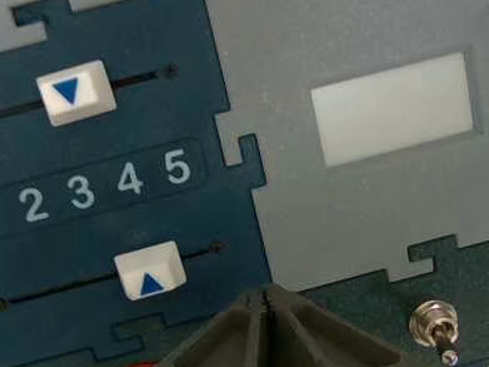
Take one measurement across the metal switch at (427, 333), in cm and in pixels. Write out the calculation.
Real size ≈ 1.5 cm
Opposite edges: (410, 333), (458, 333)
Apparent size = 458 - 410 = 48 px
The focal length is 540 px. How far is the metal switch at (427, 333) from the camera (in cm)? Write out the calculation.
Depth = focal length * real size / apparent size = 540 * 1.5 / 48 = 16.9 cm
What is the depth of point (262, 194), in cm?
17.0
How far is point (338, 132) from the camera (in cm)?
16.8
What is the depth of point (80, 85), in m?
0.143
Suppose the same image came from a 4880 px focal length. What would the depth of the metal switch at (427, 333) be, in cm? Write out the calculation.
Depth = focal length * real size / apparent size = 4880 * 1.5 / 48 = 152.5 cm
